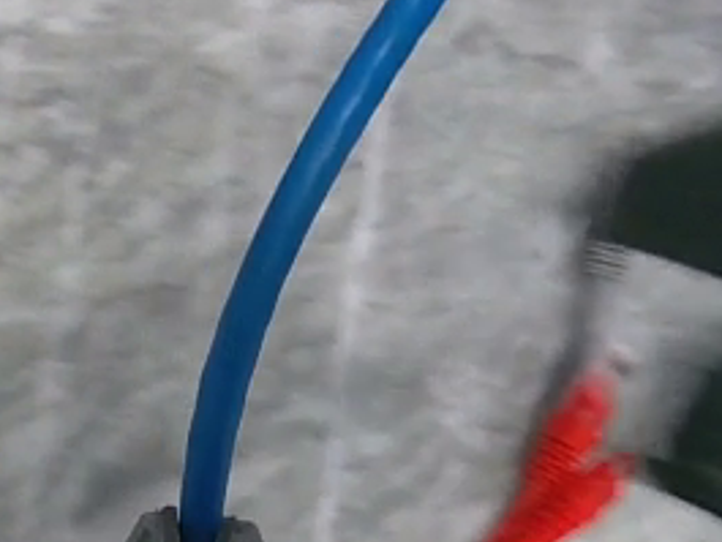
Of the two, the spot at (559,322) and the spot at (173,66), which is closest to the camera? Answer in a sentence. That would be the spot at (173,66).
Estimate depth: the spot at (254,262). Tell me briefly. 13.5 cm.
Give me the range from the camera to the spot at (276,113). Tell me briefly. Roughly 26.6 cm.
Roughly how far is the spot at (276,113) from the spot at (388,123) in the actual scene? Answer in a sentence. That's roughly 3.2 cm.
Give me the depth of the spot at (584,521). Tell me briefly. Roughly 28.7 cm from the viewpoint.
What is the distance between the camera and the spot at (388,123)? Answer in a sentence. That's 28.3 cm.
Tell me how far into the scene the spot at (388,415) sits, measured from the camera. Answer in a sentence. It's roughly 27.8 cm from the lens.
